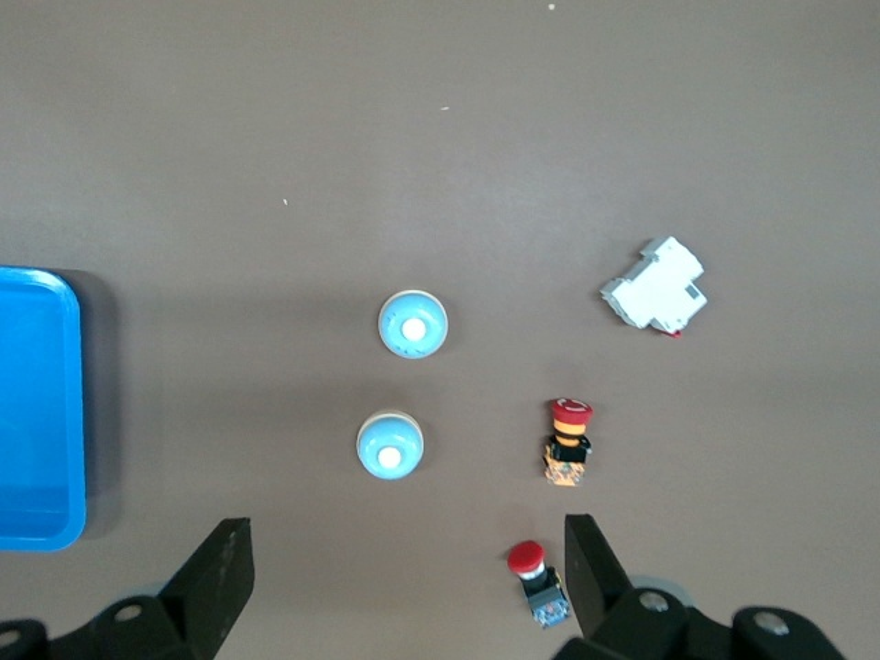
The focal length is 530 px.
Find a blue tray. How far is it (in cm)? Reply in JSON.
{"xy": [41, 354], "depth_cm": 49.5}
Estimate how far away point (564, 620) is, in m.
0.553
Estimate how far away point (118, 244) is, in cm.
48.5
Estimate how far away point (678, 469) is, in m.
0.532
